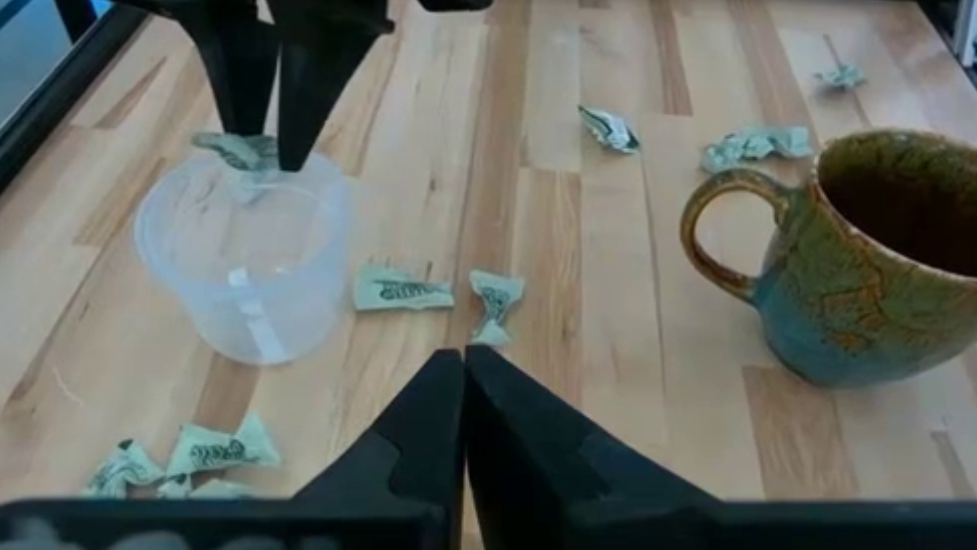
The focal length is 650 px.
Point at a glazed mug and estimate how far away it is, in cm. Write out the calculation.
Pixel: (861, 318)
Endpoints: (842, 140), (909, 373)
Span in pixels = √((909 − 842)² + (373 − 140)²) = 242 px
Actual span ≈ 11.4 cm
Depth = focal length × actual span ÷ span in pixels = 650 × 11.4 ÷ 242 = 30.6 cm
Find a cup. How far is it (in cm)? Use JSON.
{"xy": [237, 233], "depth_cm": 38.1}
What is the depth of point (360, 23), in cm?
27.4
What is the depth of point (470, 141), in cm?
48.3
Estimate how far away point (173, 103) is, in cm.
51.7
